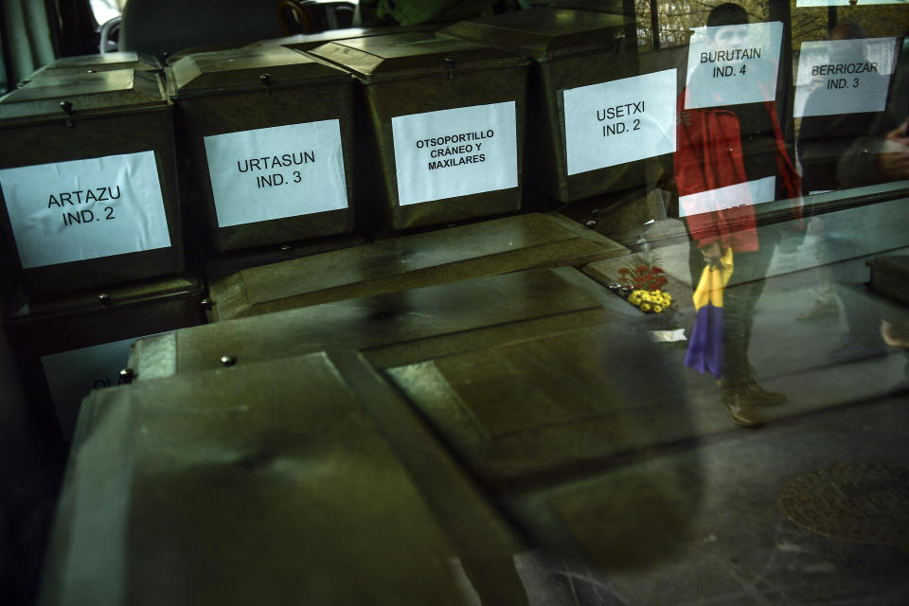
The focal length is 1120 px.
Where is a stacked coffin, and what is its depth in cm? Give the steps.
Location: (436, 126)
Edge pixels: (390, 35), (479, 217)
Size in pixels = sqrt((479 - 390)^2 + (217 - 35)^2) = 203 px
Physical size ≈ 40.0 cm
Depth = focal length * physical size / size in pixels = 1120 * 40.0 / 203 = 220.7 cm
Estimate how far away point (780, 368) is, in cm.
148.6
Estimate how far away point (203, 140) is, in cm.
207.6
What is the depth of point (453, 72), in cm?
217.0
